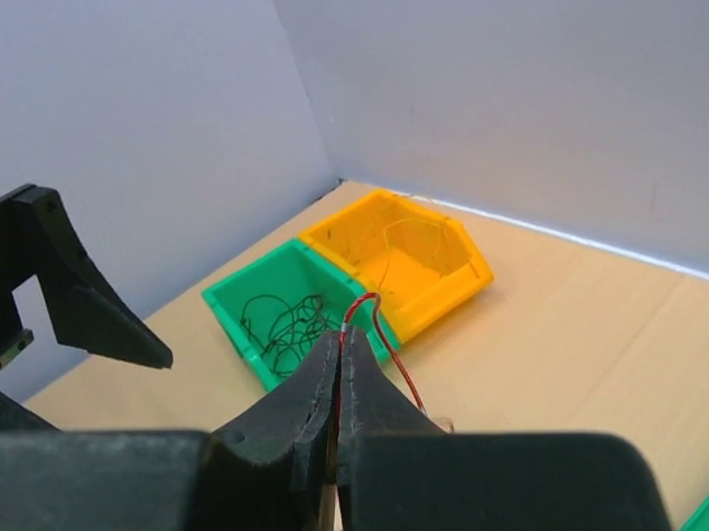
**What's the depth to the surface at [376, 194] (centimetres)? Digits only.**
59.9

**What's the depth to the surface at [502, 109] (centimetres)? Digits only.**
54.3

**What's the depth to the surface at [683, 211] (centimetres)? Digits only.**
45.4

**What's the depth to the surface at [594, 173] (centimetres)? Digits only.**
50.2

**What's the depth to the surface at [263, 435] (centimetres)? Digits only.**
7.5

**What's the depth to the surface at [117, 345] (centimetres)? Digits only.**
31.2

